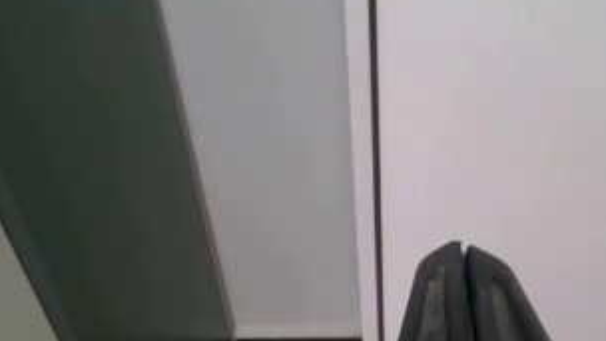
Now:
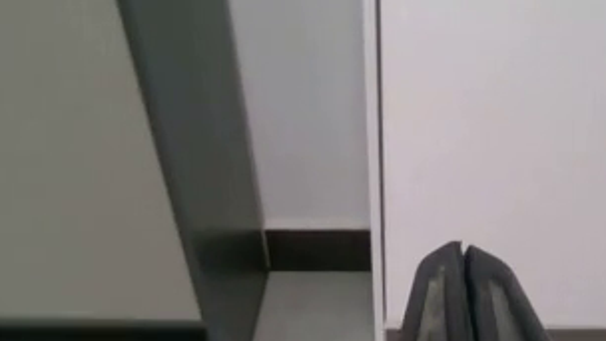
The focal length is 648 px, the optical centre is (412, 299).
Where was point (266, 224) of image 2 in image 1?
[236, 332]
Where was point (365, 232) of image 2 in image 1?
[357, 338]
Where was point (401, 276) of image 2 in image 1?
out of view
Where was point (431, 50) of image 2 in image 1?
[459, 213]
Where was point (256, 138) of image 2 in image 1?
[219, 239]
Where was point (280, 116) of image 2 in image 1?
[248, 214]
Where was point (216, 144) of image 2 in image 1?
[159, 277]
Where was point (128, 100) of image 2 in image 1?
[7, 276]
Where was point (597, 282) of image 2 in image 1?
out of view
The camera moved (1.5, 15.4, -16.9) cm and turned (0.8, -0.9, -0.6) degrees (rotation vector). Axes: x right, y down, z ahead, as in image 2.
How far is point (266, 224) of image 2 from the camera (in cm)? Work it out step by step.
Match in image 1: (236, 332)
Lens distortion: small
Without the rotation = (236, 332) rotated by (-0.8, 0.9, 0.6) degrees = (246, 339)
Disparity in y = 339 - 224 = 115 px
Pixels from centre = 339 - 299 = 40 px
Depth = (focal length · move down - pixels from centre · move ahead) / disparity = (648 · 15.4 - 40 · (-16.9)) / 115 = (9979.2 - (-676)) / 115 = 10655.2 / 115 = 92.7 cm
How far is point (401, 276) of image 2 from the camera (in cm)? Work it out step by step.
Match in image 1: out of view, so can't triangulate
Estimated depth ≈ 63.7 cm
